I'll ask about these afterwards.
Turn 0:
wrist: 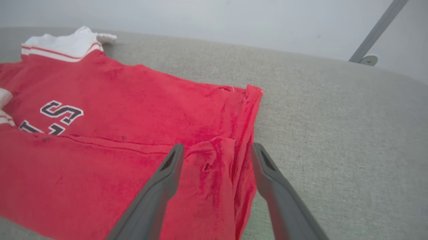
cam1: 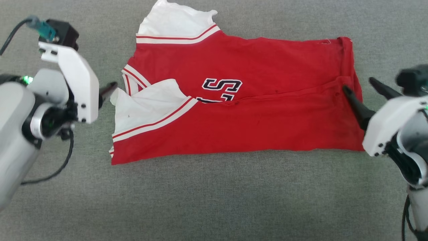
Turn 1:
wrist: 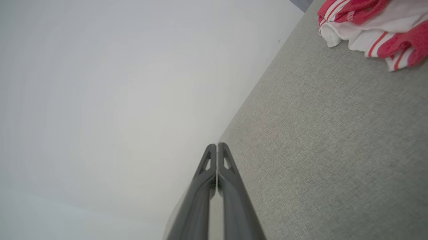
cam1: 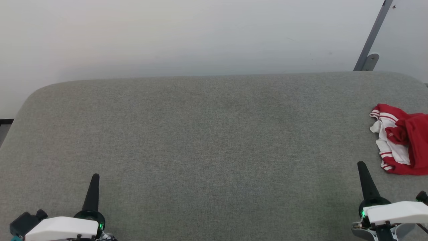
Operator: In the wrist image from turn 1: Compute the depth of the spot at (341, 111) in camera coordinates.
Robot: roughly 17.2 cm
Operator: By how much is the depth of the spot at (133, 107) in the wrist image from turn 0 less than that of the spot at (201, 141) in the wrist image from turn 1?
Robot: 49.0 cm
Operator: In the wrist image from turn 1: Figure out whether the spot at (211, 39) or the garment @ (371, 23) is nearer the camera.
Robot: the garment @ (371, 23)
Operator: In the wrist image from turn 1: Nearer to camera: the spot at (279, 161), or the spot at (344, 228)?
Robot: the spot at (344, 228)
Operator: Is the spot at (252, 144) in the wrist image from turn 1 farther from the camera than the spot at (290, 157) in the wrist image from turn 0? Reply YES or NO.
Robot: YES
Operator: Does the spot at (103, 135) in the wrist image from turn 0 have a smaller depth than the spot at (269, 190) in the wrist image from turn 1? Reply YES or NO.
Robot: YES
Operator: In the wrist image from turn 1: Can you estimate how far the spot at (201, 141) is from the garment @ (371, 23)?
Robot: roughly 60.9 cm
